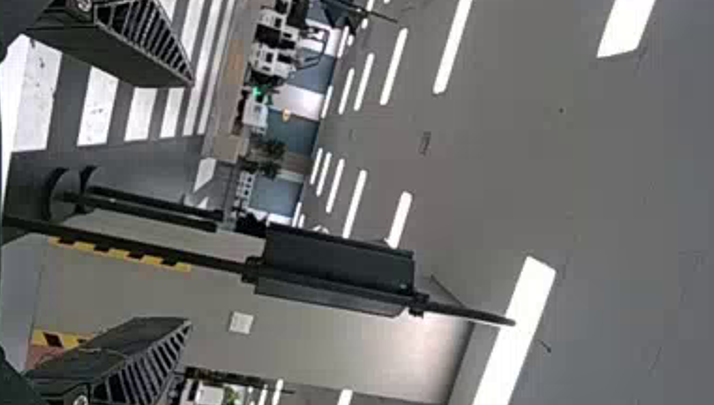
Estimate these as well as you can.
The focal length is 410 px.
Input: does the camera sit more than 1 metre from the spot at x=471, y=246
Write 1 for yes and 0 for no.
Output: 1
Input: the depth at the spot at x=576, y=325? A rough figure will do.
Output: About 2.0 metres
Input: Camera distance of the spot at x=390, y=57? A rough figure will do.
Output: About 6.6 metres
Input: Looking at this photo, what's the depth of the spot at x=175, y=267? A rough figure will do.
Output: About 2.3 metres
